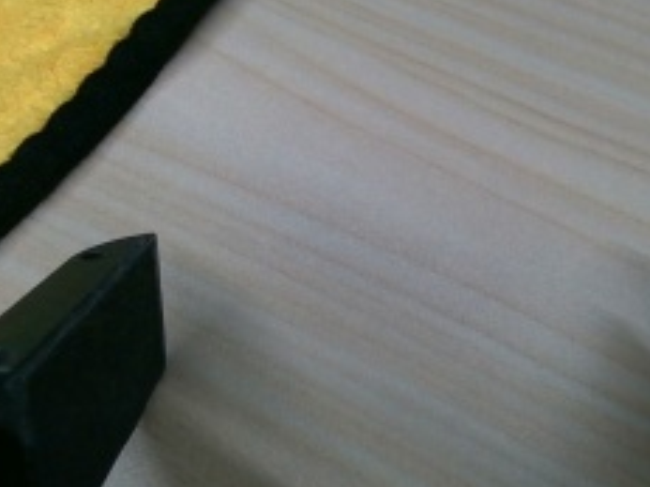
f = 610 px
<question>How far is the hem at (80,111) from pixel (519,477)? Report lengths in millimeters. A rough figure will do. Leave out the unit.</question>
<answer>108</answer>
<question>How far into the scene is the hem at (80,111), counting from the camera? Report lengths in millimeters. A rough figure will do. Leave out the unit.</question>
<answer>127</answer>
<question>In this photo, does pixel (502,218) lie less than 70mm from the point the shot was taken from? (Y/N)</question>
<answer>N</answer>
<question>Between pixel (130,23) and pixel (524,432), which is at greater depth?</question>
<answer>pixel (130,23)</answer>
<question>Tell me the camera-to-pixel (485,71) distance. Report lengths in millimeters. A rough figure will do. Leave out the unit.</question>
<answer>131</answer>
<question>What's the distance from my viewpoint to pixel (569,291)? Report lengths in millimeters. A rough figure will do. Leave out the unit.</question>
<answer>108</answer>
